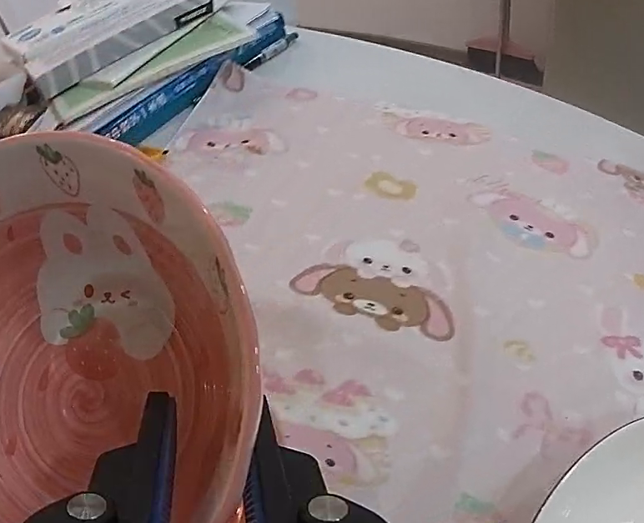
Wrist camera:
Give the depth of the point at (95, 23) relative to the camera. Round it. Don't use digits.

forty-one centimetres

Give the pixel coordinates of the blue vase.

not in frame

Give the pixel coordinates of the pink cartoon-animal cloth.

(455, 214)

